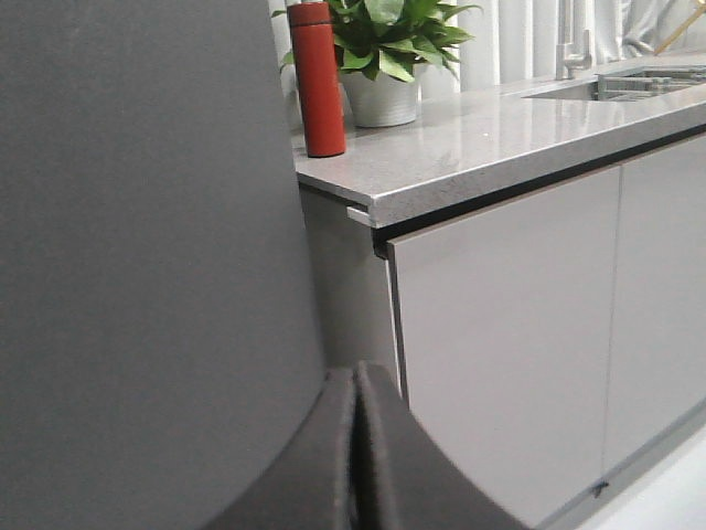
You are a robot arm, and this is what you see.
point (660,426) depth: 130.9 cm
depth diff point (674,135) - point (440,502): 94.9 cm
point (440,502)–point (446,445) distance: 86.0 cm
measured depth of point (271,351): 68.4 cm
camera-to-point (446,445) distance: 86.8 cm
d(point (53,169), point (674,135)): 102.3 cm
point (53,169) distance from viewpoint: 49.3 cm
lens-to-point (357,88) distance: 104.5 cm
